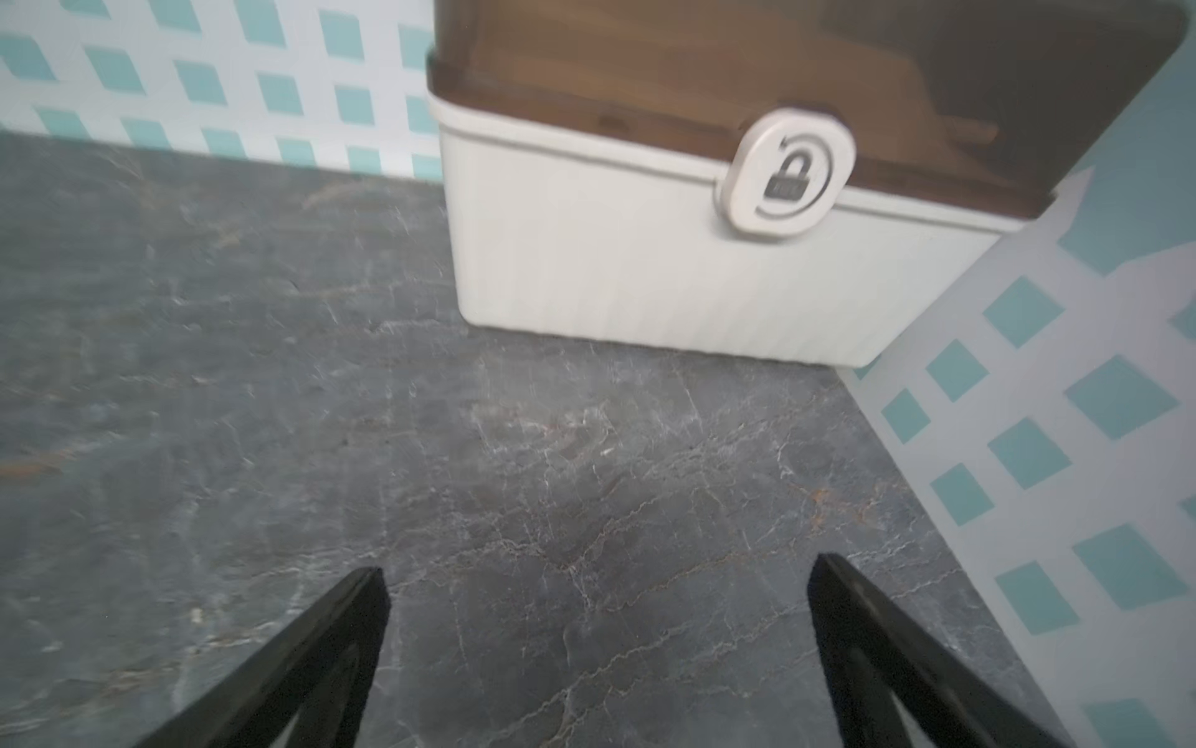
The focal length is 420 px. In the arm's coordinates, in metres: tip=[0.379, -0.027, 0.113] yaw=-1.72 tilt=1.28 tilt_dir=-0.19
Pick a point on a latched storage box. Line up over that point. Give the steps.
Latched storage box: pixel (646, 259)
Spot straight below the gripper: (546, 700)
Error right in the picture ≈ 0.033 m
Error up in the picture ≈ 0.174 m
Picture right, in the arm's axes = (cos(yaw), sin(yaw)) = (cos(-1.72), sin(-1.72)) = (-0.149, -0.989)
Picture up, in the arm's axes = (-sin(yaw), cos(yaw)) = (0.989, -0.149)
Move = error right · picture right + error up · picture up = 0.033 · (-0.149, -0.989) + 0.174 · (0.989, -0.149) = (0.167, -0.059) m
New position = tip + move = (0.379, -0.027) + (0.167, -0.059) = (0.546, -0.086) m
Length of the move = √(0.167² + (-0.059)²) = 0.177 m
Lined up before moving (within 0.02 m)? 0.177 ≥ 0.02, so no
